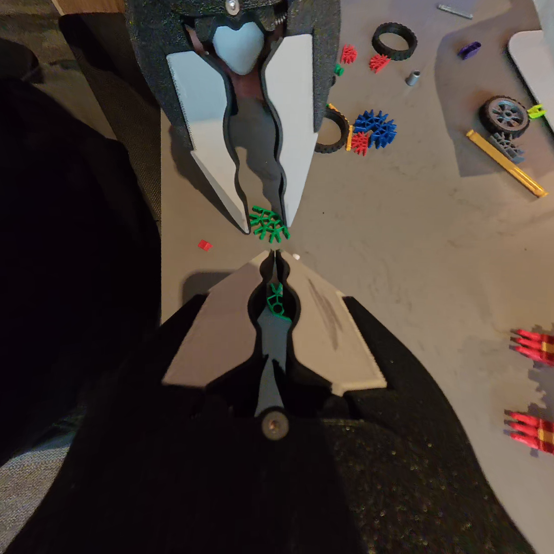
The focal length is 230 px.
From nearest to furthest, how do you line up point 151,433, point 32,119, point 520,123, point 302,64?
point 151,433, point 302,64, point 32,119, point 520,123

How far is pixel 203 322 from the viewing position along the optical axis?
0.083 metres

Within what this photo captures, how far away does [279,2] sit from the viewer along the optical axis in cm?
10.1

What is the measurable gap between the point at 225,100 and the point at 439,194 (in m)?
0.187

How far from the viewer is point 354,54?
23.3 cm

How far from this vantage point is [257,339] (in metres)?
0.076

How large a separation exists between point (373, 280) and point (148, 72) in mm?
183

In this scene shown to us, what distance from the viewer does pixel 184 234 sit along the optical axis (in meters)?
0.179

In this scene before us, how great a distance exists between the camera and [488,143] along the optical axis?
212 millimetres

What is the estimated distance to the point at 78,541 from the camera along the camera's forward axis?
37mm

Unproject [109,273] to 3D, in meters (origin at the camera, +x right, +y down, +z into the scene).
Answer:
(-0.147, -0.003, 0.204)

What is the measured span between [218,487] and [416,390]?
2.08 inches

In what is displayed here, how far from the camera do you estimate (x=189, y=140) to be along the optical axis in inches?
5.14

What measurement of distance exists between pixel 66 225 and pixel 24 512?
1076mm

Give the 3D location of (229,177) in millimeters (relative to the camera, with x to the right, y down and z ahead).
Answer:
(-30, -62, 145)

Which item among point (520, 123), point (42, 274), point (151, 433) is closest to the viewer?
point (151, 433)

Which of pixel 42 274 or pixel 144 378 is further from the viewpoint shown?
pixel 42 274

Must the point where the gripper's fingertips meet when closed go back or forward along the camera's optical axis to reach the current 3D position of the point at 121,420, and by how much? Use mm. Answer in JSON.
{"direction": "back", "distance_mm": 97}

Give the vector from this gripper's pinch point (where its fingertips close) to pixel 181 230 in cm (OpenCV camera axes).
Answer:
(-7.4, -2.1, 2.7)

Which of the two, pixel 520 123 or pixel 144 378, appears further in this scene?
pixel 520 123

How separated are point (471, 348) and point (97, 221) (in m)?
0.313

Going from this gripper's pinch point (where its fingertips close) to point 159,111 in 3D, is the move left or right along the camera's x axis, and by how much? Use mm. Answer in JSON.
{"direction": "left", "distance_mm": 133}

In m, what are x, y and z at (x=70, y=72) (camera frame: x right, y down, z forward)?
(-0.256, -0.253, 0.288)

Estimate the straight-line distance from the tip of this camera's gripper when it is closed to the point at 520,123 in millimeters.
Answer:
278

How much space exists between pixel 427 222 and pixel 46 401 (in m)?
0.332

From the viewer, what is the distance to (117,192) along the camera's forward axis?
0.743 feet

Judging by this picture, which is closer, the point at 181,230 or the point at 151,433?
the point at 151,433
